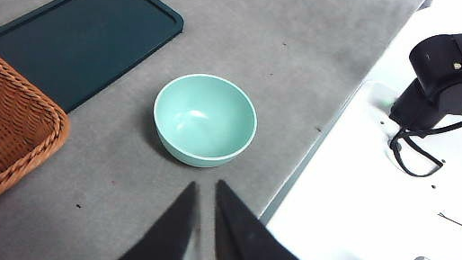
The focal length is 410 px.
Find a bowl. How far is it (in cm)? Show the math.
Location: (204, 116)
Edge pixels: (191, 75), (220, 164)
Apparent size = sqrt((220 - 191)^2 + (164 - 75)^2) = 94 px
Physical size: about 11.5 cm
Depth = focal length * physical size / apparent size = 410 * 11.5 / 94 = 50.2 cm
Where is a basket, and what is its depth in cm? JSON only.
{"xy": [24, 126], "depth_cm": 44.5}
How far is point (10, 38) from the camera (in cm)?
54.5
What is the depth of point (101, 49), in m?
0.565
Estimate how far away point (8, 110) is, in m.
0.451
